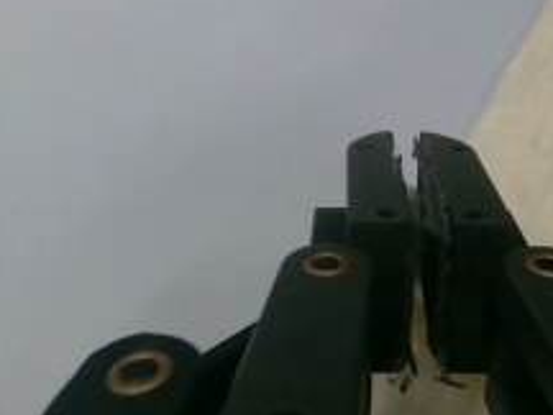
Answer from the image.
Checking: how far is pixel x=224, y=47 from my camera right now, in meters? 0.212 m
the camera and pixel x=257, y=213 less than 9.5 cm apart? no
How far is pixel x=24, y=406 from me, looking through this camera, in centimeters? 14.7 cm
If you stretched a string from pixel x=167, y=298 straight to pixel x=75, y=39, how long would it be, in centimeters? 12.1 cm
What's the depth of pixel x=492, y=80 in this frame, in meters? 0.185 m
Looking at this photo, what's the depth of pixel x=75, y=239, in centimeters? 17.3 cm
